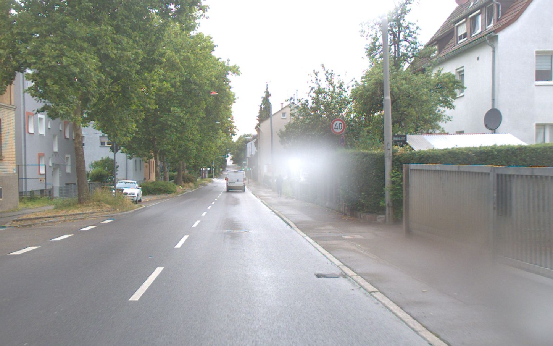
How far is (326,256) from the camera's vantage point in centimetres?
1270

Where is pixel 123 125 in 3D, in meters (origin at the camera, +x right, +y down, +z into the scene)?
(-7.84, -2.32, 31.23)

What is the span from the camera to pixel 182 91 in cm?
4888

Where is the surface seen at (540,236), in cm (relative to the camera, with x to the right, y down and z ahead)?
(389, 89, 925)

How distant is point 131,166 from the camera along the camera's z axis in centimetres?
6976

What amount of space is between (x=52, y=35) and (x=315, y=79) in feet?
49.2

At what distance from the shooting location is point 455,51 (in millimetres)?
30312

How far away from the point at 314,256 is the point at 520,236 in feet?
13.8

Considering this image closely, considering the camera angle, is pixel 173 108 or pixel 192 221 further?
pixel 173 108

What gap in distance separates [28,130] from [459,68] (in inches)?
1141

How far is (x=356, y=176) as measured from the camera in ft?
69.2

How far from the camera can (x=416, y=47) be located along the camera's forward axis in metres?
26.5

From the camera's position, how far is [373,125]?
2719cm

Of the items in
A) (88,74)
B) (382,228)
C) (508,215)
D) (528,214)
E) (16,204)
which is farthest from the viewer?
(16,204)

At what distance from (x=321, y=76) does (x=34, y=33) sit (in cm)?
1598

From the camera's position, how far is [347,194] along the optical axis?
902 inches

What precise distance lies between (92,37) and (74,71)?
5.36 m

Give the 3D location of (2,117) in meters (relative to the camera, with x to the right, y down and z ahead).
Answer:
(-13.76, -2.67, 30.45)

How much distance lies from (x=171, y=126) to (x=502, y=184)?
40945 mm

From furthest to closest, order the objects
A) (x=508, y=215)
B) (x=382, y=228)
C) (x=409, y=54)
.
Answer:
(x=409, y=54)
(x=382, y=228)
(x=508, y=215)

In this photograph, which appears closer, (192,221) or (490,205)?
(490,205)

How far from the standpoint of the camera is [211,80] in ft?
165

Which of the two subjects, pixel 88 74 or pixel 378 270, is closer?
pixel 378 270
